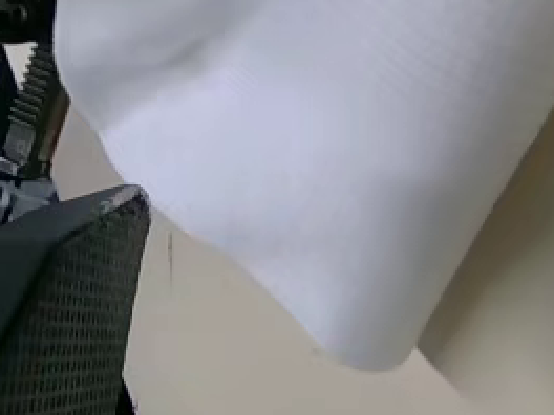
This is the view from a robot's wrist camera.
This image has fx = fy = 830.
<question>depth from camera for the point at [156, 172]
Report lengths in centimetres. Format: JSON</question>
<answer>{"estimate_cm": 17.4}</answer>
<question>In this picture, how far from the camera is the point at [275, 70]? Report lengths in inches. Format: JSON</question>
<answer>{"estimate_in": 6.0}</answer>
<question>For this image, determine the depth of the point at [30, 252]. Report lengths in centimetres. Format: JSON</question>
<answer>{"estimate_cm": 7.6}</answer>
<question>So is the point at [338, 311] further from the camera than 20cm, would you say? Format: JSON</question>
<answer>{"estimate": false}</answer>
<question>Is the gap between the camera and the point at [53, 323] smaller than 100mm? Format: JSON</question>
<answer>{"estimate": true}</answer>
